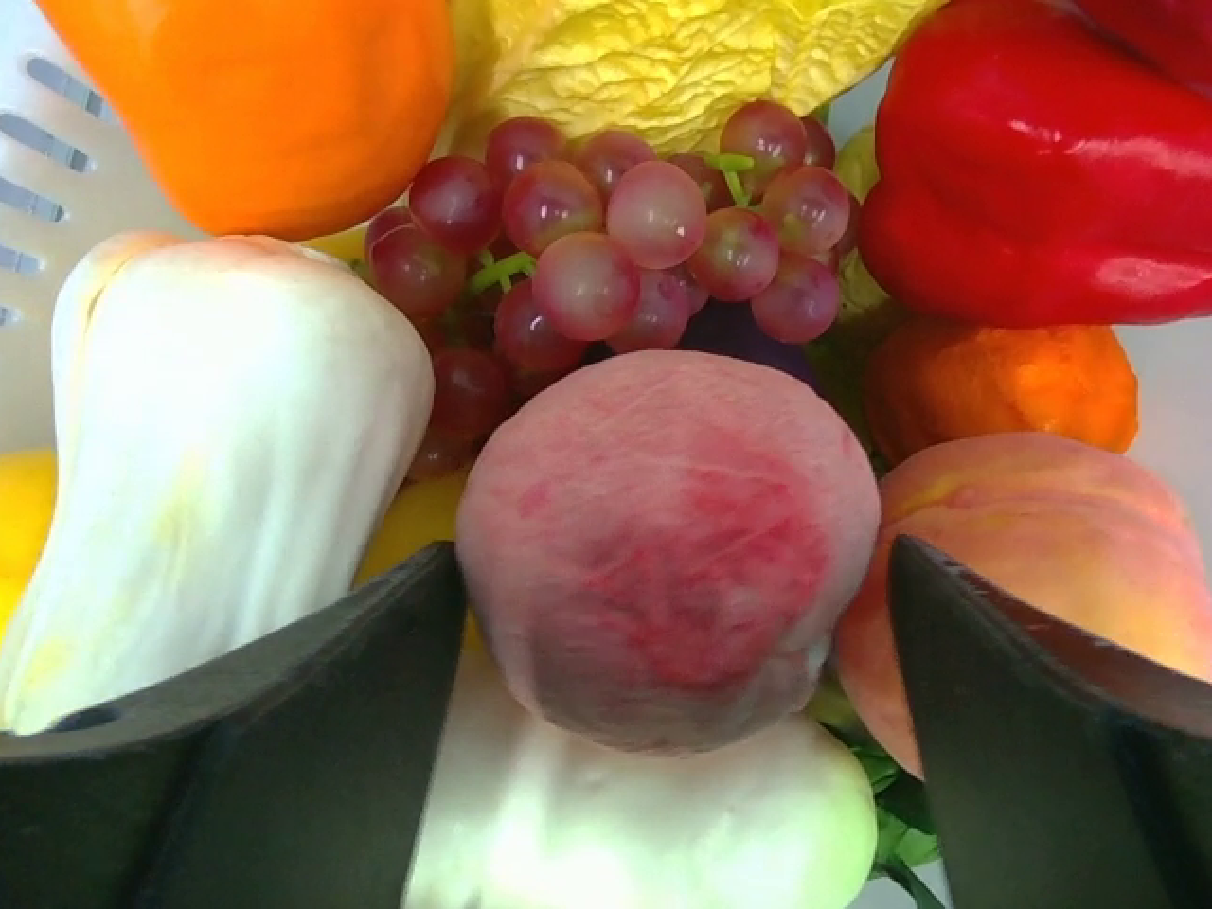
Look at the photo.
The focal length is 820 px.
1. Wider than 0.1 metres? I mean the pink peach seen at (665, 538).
no
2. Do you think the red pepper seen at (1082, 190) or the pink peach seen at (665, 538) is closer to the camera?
the pink peach
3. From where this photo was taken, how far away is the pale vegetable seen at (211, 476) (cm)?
approx. 12 centimetres
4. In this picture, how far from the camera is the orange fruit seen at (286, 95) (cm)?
approx. 12 centimetres
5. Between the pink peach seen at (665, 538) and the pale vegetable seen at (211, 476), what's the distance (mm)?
approx. 68 millimetres
